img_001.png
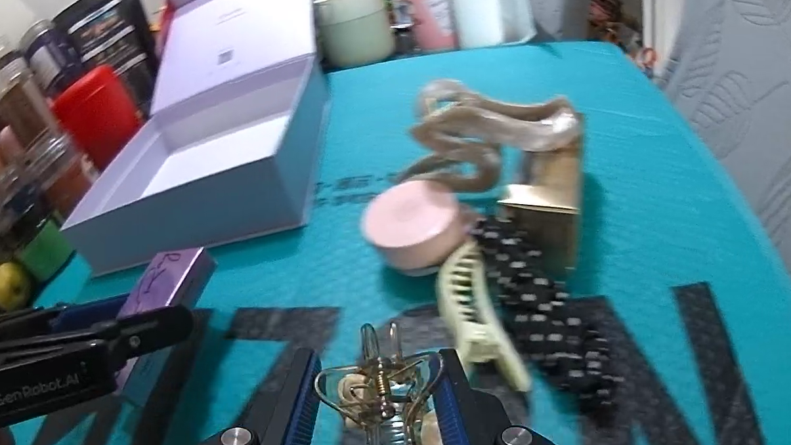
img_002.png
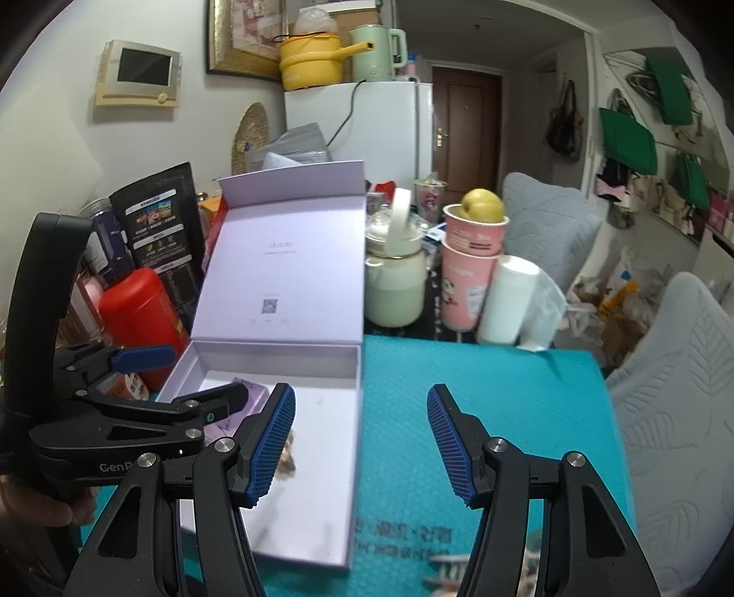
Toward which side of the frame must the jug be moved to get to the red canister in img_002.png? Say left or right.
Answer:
left
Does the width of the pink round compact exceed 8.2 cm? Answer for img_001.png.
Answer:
no
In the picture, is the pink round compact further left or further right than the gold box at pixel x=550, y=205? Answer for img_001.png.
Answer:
left
